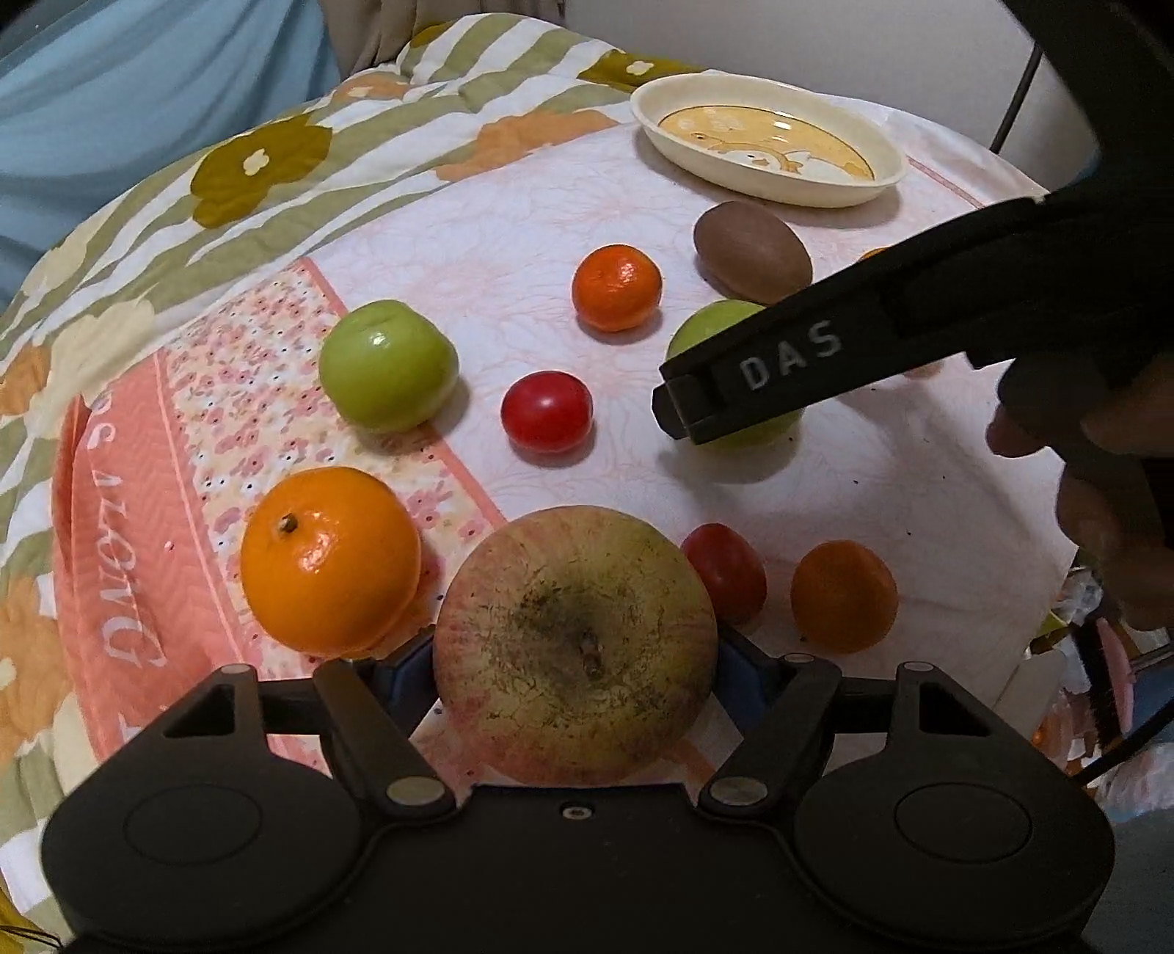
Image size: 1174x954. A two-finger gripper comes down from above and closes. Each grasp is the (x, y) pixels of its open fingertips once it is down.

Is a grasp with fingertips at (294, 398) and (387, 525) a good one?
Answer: No

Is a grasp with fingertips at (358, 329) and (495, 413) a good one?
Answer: Yes

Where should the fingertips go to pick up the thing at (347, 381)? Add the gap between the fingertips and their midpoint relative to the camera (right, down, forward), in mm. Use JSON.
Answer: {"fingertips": [[311, 436], [456, 324]], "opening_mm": 76, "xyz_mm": [-78, -54, 207]}

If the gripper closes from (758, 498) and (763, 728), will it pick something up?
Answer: No

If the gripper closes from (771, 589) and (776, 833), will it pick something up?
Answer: No

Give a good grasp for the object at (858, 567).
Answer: [[780, 539], [878, 677]]

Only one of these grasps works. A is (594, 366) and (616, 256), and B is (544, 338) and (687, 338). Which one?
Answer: A

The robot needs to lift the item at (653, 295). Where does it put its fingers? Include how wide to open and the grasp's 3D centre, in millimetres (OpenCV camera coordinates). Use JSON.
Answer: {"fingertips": [[549, 305], [685, 310]], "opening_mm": 61, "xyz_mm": [17, -91, 232]}

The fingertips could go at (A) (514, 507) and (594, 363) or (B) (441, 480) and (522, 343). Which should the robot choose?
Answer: A

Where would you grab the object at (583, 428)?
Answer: [[478, 437], [621, 418]]

